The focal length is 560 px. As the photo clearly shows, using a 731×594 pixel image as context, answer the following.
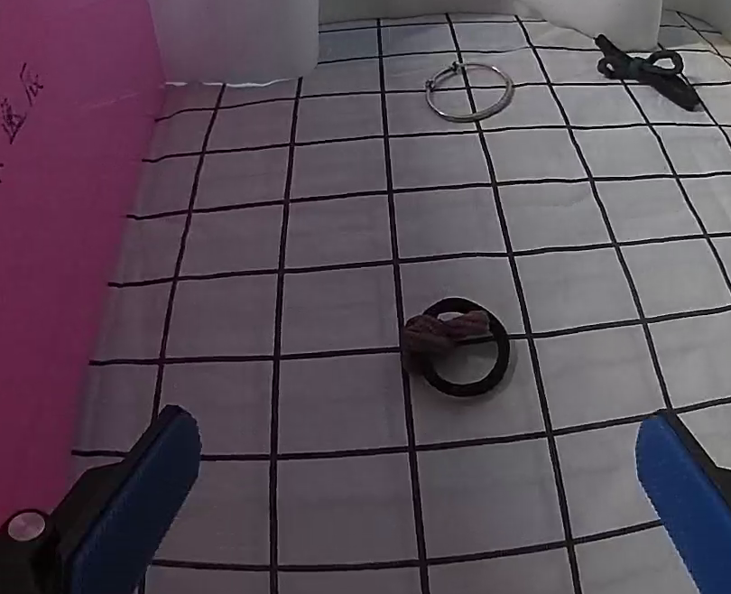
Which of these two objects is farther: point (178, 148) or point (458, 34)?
point (458, 34)

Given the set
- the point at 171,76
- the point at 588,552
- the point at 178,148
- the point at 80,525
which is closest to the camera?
the point at 80,525

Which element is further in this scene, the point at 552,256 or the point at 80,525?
the point at 552,256

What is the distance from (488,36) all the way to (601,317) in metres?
0.21

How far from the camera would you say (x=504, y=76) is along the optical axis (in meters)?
0.29

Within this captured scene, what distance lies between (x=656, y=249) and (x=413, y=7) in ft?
0.77

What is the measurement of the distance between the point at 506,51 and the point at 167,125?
206mm

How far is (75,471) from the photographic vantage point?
18.2 cm

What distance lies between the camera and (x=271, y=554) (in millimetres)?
164

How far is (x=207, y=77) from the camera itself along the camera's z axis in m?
0.30

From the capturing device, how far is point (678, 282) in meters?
0.20

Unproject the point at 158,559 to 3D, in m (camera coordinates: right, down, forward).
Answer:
(-0.072, 0.090, 0.164)

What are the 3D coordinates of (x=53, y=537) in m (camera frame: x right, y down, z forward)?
(-0.048, 0.037, 0.068)

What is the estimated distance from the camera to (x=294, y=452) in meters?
0.18

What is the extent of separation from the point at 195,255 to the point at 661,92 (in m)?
0.27

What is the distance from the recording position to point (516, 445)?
177 mm

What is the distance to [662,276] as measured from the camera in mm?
206

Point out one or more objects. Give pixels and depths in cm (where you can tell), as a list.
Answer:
- smaller hoop (471, 94)
- brownish hair tie (447, 331)
- black bow clip (650, 71): 26.9 cm
- black ring (469, 387)
